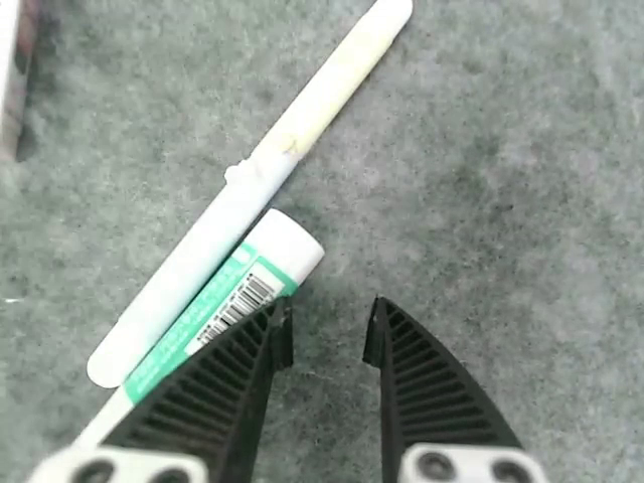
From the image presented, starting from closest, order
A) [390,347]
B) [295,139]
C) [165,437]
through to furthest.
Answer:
[165,437], [390,347], [295,139]

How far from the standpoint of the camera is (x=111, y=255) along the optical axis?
0.13 meters

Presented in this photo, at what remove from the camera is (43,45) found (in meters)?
0.13

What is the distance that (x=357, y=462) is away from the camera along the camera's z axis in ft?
0.44

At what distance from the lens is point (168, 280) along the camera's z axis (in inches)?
4.91

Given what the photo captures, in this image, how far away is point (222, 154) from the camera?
0.443 feet

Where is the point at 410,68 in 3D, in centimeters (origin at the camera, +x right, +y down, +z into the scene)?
(2.5, -5.6, 14.6)

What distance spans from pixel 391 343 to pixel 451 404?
0.89 inches

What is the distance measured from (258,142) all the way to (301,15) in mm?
43

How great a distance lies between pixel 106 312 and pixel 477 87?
133 millimetres

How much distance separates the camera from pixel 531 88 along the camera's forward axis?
153 millimetres

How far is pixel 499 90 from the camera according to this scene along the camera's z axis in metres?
0.15

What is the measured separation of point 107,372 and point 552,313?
0.14 metres

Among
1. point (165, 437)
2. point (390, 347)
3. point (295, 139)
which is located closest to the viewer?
point (165, 437)

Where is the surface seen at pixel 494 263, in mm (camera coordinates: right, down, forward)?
(53, 7, 147)

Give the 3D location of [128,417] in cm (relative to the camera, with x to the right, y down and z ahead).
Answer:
(-3.6, 3.1, 8.1)

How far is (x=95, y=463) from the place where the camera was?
69mm

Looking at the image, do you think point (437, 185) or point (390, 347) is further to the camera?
point (437, 185)

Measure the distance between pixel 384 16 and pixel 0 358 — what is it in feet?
0.49

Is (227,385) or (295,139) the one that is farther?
(295,139)

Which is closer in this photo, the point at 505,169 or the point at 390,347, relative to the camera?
the point at 390,347

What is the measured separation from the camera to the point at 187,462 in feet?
0.23

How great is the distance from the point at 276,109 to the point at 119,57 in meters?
0.05
